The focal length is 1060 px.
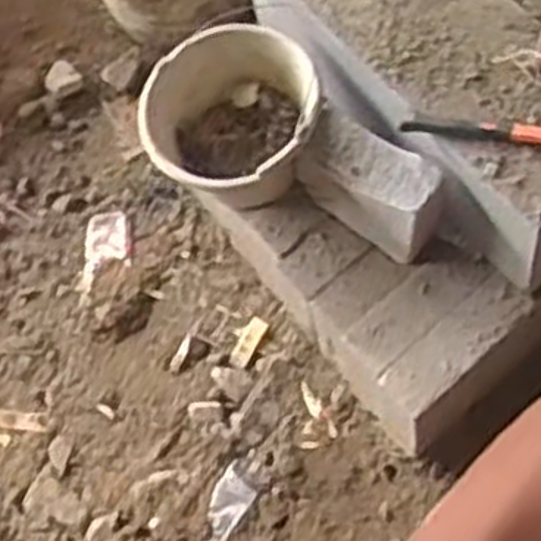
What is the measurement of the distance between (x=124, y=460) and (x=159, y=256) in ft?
1.061

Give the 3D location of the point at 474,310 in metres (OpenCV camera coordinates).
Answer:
(0.272, 0.055, 1.404)

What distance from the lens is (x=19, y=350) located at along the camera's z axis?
169.2cm

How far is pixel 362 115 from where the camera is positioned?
1.453 metres

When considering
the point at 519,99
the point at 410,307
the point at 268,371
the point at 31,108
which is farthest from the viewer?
the point at 31,108

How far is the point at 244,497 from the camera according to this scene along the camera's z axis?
151.9 centimetres

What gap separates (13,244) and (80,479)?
0.415 meters

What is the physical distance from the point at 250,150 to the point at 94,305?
1.303 ft

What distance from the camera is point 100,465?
160.4cm

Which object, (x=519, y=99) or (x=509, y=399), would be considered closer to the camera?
(x=519, y=99)

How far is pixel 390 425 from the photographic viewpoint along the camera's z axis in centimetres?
155.7

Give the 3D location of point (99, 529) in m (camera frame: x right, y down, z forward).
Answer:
(-0.232, 0.353, 1.524)

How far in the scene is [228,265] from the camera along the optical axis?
1695 millimetres

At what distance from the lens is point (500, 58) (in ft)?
4.309

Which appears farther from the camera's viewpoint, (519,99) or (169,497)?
(169,497)

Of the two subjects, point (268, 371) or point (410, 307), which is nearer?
point (410, 307)

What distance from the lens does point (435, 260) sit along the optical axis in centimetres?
144.6

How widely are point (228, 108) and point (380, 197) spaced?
295 mm

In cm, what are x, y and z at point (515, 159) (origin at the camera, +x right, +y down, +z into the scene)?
(29.7, -13.4, 125.8)

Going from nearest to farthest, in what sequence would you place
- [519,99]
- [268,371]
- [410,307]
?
[519,99] < [410,307] < [268,371]

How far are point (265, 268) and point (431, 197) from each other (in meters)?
0.420

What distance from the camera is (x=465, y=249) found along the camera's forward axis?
1.441 metres

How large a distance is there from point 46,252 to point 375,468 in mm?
646
